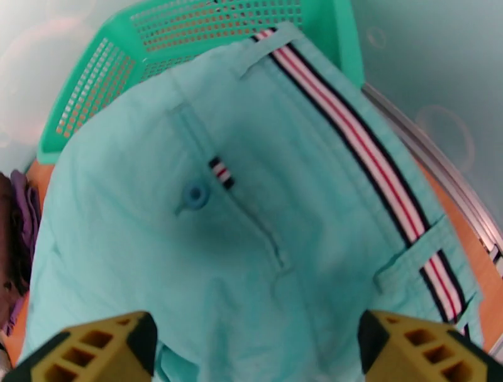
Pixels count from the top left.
**Suppose the basket at pixel [153, 36] gets nudged to the left in the picture; would it end up more centred?**
no

**If the cloth at pixel [383, 254] were pushed directly away from the centre of the photo, which way would it move in the image, left or right?**
right

